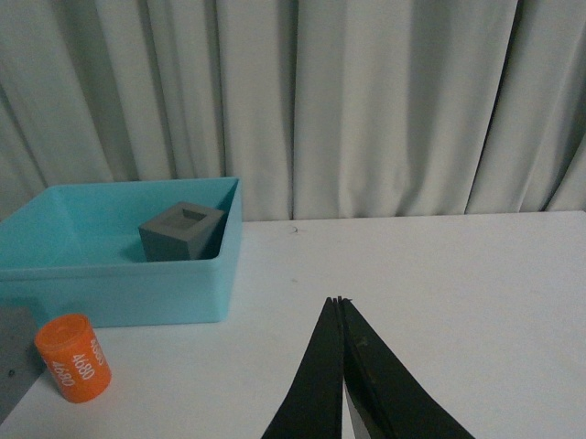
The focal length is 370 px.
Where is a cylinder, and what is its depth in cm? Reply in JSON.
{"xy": [73, 358], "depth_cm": 34.0}
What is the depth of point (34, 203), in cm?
55.7
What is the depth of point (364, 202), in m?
0.68
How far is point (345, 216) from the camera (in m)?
0.69
